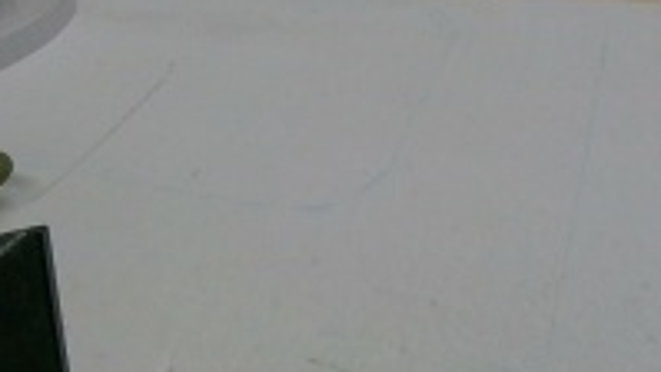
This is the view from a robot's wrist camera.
Which one is farther, camera-wise: the spot at pixel (214, 320) or the spot at pixel (303, 14)?
spot at pixel (303, 14)
What distance is the spot at pixel (582, 280) from the camera at in metres?
0.226
In this image, which is closer: the spot at pixel (323, 274) or the spot at pixel (576, 64)?
spot at pixel (323, 274)
What's the camera's distance to the spot at pixel (280, 11) in metres?
0.407
depth from camera for the spot at pixel (553, 267)
[metres]
0.232
Estimate how far the spot at pixel (214, 320) lies from the spot at pixel (303, 14) in the physical scene. [metres]
0.220
